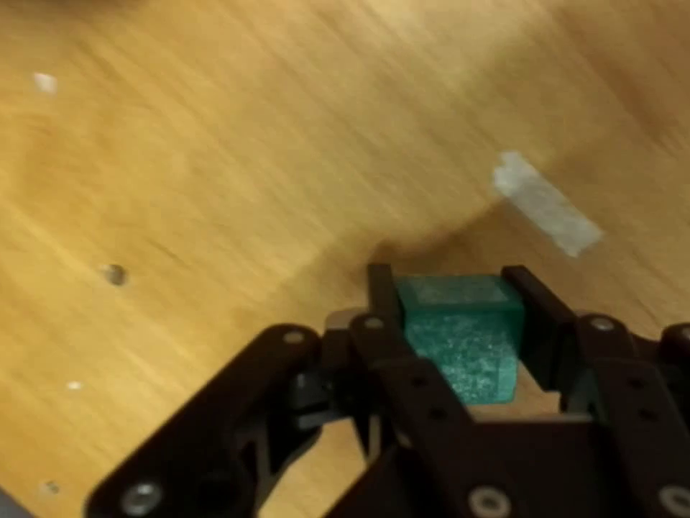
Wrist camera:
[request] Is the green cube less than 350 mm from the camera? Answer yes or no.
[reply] yes
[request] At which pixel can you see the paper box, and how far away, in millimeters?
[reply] I can't tell, because I don't see any paper box.
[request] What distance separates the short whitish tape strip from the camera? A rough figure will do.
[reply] 175 mm
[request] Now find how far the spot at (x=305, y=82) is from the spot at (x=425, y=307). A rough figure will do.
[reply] 89 mm
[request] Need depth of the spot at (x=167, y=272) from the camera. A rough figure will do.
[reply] 216 mm
